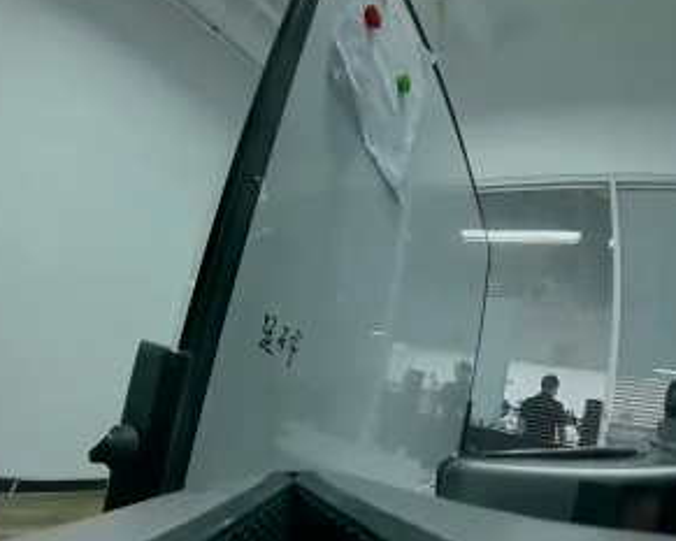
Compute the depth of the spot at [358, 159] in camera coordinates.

It's 0.34 m away.

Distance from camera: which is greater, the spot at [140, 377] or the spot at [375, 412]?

The spot at [375, 412] is more distant.

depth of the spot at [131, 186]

Maybe 1.90 m.

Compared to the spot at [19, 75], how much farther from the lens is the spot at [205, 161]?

Around 1.06 m, I think.

